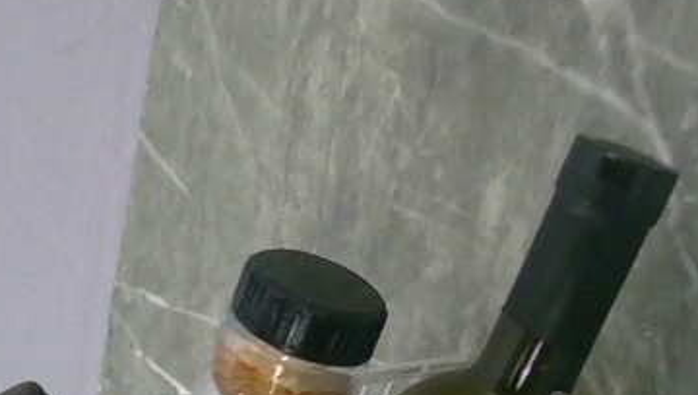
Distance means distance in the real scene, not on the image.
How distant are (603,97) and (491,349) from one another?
96mm

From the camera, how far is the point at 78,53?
46.4 cm

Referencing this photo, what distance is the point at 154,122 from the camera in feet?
1.580

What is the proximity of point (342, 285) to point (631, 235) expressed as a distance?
0.336ft

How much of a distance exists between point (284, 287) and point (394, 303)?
7.78 inches

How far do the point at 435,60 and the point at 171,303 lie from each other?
0.216 m

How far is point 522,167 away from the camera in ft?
0.993

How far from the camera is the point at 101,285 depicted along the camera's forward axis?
1.668 ft

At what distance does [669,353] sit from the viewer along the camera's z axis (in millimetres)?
260

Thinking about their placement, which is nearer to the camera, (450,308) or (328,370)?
(328,370)

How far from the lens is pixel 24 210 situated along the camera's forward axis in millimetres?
467

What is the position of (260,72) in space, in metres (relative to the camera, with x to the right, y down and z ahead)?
(-0.043, -0.059, 0.413)

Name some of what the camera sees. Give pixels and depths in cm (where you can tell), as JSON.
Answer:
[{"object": "clear cork-topped bottle", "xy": [285, 368]}, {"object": "dark green wine bottle", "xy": [516, 386], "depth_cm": 23.5}]

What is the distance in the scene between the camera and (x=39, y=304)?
487 millimetres

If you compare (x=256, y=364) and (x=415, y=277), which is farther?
(x=415, y=277)

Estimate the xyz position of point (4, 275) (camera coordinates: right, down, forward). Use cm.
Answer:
(-19.6, 4.5, 46.9)

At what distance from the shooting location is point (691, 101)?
0.261 m

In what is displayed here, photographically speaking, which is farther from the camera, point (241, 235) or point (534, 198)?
point (241, 235)
